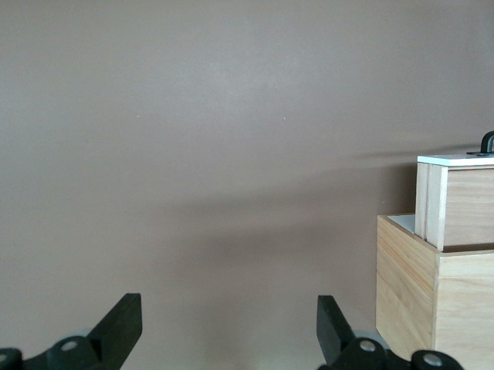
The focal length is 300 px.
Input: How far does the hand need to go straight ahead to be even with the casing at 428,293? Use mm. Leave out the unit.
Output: 260
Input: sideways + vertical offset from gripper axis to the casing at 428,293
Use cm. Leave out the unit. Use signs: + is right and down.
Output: (27.2, 11.4)
